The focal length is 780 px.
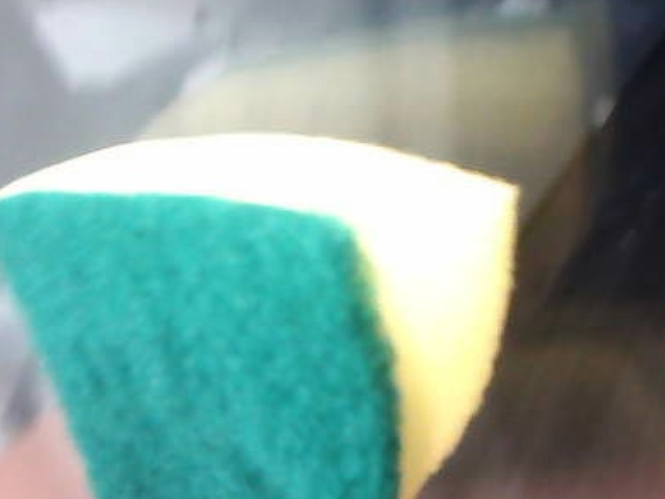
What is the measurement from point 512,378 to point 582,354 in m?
0.063

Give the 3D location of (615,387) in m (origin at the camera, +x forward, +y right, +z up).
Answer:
(0.584, 0.214, -0.105)

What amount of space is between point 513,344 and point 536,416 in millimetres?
74

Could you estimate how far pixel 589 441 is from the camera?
54.9 cm

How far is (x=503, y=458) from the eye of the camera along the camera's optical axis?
549 mm

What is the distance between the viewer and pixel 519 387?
595mm

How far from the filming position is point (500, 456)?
1.805ft

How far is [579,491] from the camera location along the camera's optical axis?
0.520m

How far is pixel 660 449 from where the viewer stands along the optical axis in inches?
21.10

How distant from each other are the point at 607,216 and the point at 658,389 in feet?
0.661

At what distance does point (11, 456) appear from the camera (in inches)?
24.25

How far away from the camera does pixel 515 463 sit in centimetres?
54.4

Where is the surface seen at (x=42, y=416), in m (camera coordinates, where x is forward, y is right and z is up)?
(0.643, -0.220, -0.127)

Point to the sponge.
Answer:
(291, 341)
